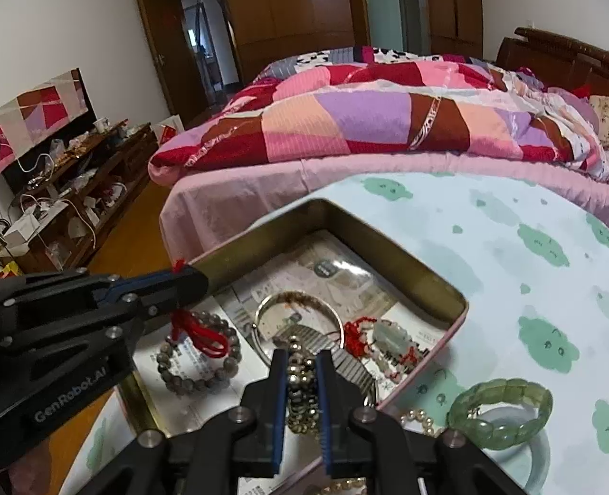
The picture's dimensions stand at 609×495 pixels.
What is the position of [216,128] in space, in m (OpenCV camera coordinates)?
(-0.257, -0.363, 0.794)

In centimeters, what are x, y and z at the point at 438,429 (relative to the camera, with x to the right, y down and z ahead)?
(8.3, 10.8, 13.8)

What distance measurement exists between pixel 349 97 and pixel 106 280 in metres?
0.777

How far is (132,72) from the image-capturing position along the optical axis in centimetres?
210.6

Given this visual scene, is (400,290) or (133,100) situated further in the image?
(133,100)

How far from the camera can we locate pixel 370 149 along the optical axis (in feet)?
2.320

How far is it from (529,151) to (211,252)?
0.944m

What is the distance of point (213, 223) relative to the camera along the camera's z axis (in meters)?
0.794

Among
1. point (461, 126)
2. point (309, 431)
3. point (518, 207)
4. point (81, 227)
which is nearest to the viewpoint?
point (309, 431)

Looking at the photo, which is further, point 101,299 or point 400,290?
point 400,290

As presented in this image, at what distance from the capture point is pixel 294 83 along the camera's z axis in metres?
0.907

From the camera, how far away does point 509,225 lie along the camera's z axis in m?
0.256

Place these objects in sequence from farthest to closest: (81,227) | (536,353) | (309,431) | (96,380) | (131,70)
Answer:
1. (131,70)
2. (81,227)
3. (536,353)
4. (309,431)
5. (96,380)

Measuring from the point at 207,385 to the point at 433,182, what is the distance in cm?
31.7

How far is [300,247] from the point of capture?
254mm

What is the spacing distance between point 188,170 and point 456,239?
0.741 metres

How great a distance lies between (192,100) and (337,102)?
328.9cm

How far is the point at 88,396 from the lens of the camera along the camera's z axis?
0.067 m

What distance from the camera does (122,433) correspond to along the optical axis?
0.145m

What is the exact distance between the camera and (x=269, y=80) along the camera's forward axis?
4.292 feet

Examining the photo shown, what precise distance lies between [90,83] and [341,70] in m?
2.084

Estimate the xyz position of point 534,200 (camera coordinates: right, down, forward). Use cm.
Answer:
(28.8, -7.1, 27.9)
